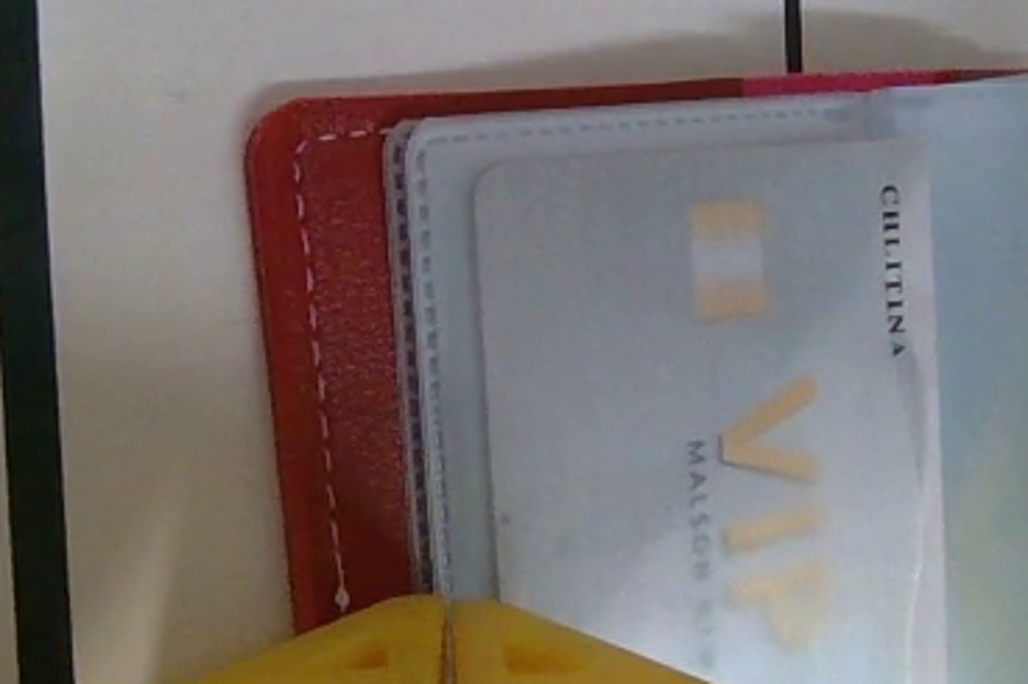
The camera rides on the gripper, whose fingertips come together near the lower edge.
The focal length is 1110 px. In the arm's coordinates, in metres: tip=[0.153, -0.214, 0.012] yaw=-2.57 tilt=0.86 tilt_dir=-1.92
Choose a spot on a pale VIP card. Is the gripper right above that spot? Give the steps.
Pale VIP card: pixel (710, 414)
Going straight down, the gripper lands at: (400, 639)
Error right in the image ≈ 0.025 m
Error up in the image ≈ 0.019 m
Image right, in the arm's axes = (cos(yaw), sin(yaw)) = (cos(-2.57), sin(-2.57)) = (-0.841, -0.541)
Image up, in the arm's axes = (-sin(yaw), cos(yaw)) = (0.541, -0.841)
Move = error right × image right + error up × image up = 0.025 × (-0.841, -0.541) + 0.019 × (0.541, -0.841) = (-0.011, -0.030) m
New position = tip + move = (0.153, -0.214) + (-0.011, -0.030) = (0.142, -0.244) m
Length of the move = √((-0.011)² + (-0.030)²) = 0.032 m
Lined up (within 0.02 m)? 0.032 ≥ 0.02, so no
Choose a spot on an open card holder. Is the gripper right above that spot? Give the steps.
Open card holder: pixel (333, 386)
Going straight down, the gripper lands at: (400, 639)
Error right in the image ≈ -0.010 m
Error up in the image ≈ 0.023 m
Image right, in the arm's axes = (cos(yaw), sin(yaw)) = (cos(-2.57), sin(-2.57)) = (-0.841, -0.541)
Image up, in the arm's axes = (-sin(yaw), cos(yaw)) = (0.541, -0.841)
Move = error right × image right + error up × image up = -0.010 × (-0.841, -0.541) + 0.023 × (0.541, -0.841) = (0.021, -0.014) m
New position = tip + move = (0.153, -0.214) + (0.021, -0.014) = (0.174, -0.228) m
Length of the move = √(0.021² + (-0.014)²) = 0.025 m
Lined up (within 0.02 m)? 0.025 ≥ 0.02, so no
